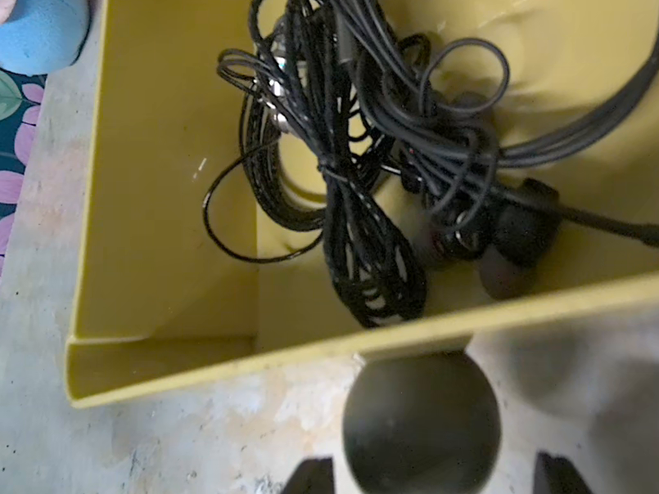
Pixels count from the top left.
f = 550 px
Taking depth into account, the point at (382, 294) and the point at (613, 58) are 7.1cm apart.
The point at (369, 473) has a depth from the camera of 9.4cm.
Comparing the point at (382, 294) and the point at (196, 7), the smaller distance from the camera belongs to the point at (382, 294).
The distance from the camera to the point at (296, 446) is 17.6cm.
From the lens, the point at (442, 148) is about 11.2cm away.
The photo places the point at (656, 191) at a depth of 9.4cm.
